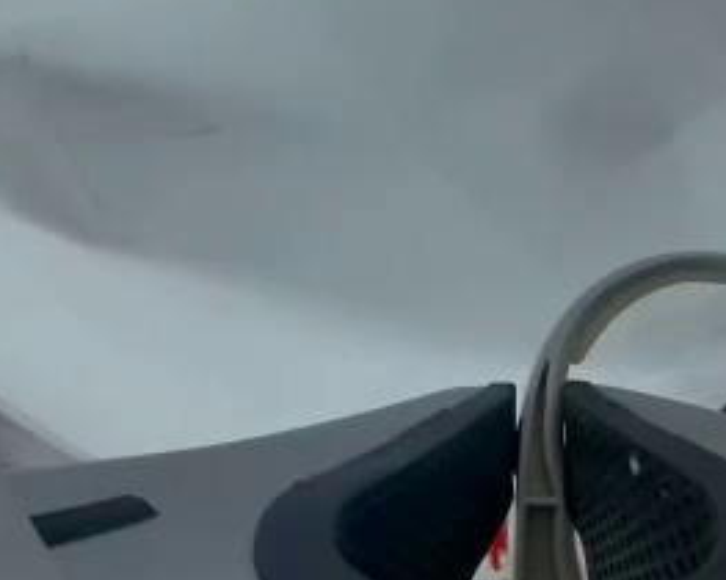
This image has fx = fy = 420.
> checking depth order, the point at (x=451, y=45) or the point at (x=354, y=338) nearer the camera? Tell me briefly.
Looks like the point at (x=451, y=45).
> Pick the nearer of the point at (x=175, y=203) and the point at (x=484, y=354). Tell me briefly.
I'd say the point at (x=175, y=203).
> Tell me the distance between the camera and the point at (x=387, y=294). Tell me briefly.
It's 39.4 centimetres away.
> Report the depth value at the point at (x=605, y=374). Tell me briefly.
Looks like 47.7 centimetres.
